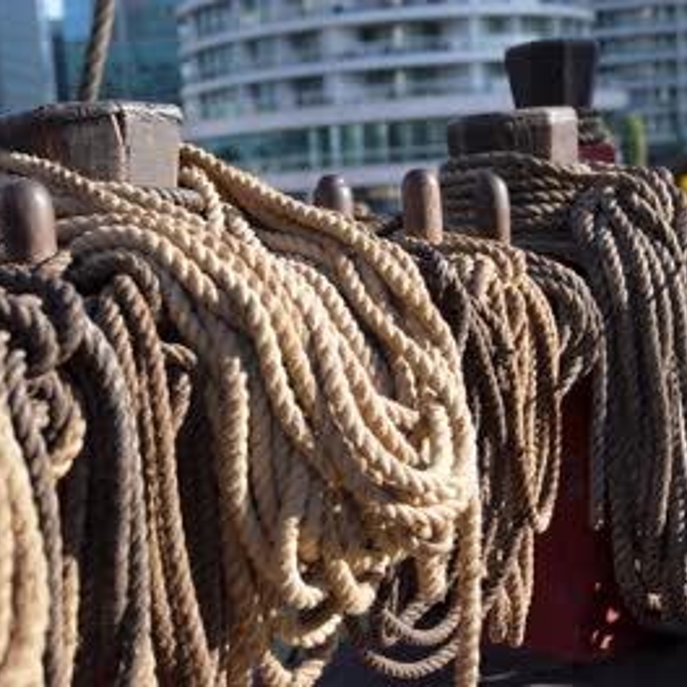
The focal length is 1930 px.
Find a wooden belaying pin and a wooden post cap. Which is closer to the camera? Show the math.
Wooden belaying pin: at (29, 222), depth ≈ 200.5 cm
Wooden post cap: at (97, 139), depth ≈ 227.6 cm
Depths: 200.5 < 227.6
Closer to the camera: wooden belaying pin
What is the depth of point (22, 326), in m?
1.800
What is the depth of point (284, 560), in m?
1.981
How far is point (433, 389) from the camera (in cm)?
211.0
